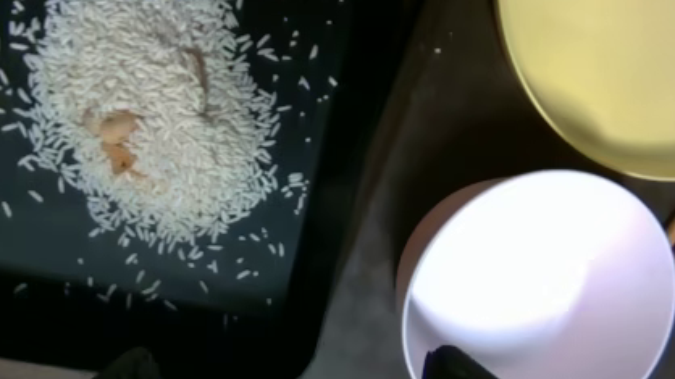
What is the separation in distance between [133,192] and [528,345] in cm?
20.7

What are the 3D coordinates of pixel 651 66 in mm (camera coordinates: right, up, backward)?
(148, 58, -261)

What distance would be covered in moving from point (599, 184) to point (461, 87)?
71mm

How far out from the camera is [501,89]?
0.818 feet

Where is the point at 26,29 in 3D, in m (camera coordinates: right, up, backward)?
(-0.127, 0.065, -0.202)

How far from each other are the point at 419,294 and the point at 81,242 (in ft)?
0.52

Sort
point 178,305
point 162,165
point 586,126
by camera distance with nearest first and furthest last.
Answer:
1. point 162,165
2. point 178,305
3. point 586,126

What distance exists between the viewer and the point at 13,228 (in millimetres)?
215

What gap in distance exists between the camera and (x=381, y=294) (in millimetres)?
256

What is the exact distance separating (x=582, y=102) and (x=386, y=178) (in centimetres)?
10.0

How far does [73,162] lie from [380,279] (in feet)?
0.49

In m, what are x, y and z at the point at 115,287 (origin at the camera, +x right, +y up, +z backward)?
(-0.101, -0.045, -0.228)

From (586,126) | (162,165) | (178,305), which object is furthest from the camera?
(586,126)

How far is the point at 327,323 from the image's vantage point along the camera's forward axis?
0.830 feet

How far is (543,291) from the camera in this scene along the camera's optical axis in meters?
0.27

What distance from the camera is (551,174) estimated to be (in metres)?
0.22

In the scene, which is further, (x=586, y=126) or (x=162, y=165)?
(x=586, y=126)

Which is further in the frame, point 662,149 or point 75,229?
point 662,149

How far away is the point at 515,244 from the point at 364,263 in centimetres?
7.5

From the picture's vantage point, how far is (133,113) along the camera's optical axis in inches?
8.03

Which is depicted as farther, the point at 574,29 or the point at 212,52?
the point at 574,29

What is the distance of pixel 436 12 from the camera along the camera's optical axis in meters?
0.24

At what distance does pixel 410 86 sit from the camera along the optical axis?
0.24 m
